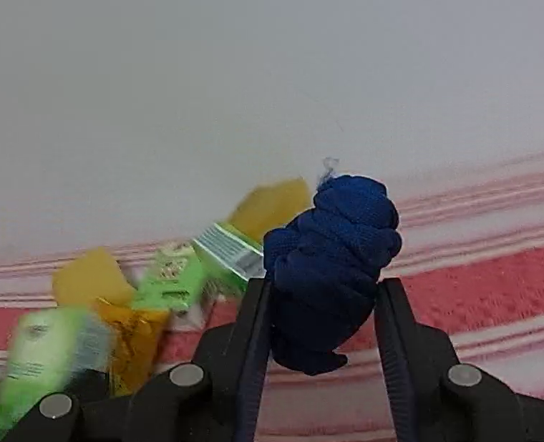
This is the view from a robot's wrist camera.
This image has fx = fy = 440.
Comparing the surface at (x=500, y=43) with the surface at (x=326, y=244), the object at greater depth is the surface at (x=500, y=43).
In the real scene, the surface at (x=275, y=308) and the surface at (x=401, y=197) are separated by 24.2 cm, point to point.
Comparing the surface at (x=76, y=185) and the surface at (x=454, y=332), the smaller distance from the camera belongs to the surface at (x=454, y=332).
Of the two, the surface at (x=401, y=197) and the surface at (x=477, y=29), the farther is the surface at (x=401, y=197).
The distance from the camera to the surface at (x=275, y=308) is 12.4 cm.
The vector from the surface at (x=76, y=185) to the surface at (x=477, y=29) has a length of 34.6 cm.
